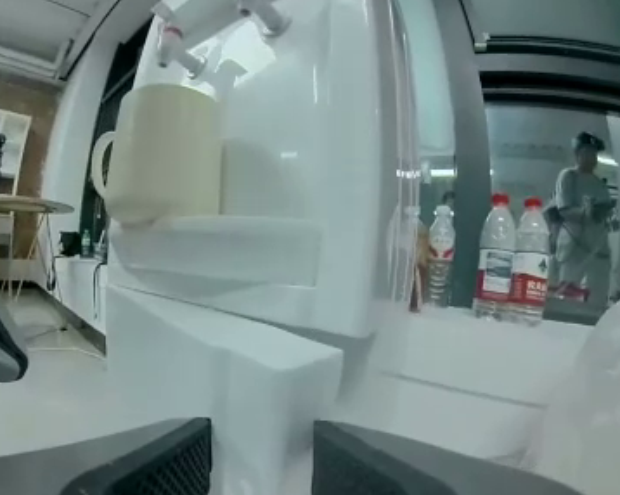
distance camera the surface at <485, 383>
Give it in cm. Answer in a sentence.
In camera coordinates, the surface at <485, 383> has a depth of 31.6 centimeters.
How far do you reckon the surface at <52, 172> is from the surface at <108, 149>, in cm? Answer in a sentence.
A string stretched from the surface at <52, 172> to the surface at <108, 149> would measure 268.9 centimeters.
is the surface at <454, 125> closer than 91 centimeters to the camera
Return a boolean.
True
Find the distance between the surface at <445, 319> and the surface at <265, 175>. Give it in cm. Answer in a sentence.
The real-world distance between the surface at <445, 319> and the surface at <265, 175> is approximately 36.2 centimeters.
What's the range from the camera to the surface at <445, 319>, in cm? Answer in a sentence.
The picture puts the surface at <445, 319> at a depth of 39.5 centimeters.
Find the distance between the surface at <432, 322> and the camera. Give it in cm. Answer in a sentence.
In this image, the depth of the surface at <432, 322> is roughly 36.8 centimeters.
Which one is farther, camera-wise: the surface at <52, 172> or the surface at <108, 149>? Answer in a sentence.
Of the surface at <52, 172> and the surface at <108, 149>, the more distant from the viewpoint is the surface at <52, 172>.
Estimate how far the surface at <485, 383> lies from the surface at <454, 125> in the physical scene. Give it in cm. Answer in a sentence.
As the crow flies, the surface at <454, 125> to the surface at <485, 383> is 59.6 centimeters.
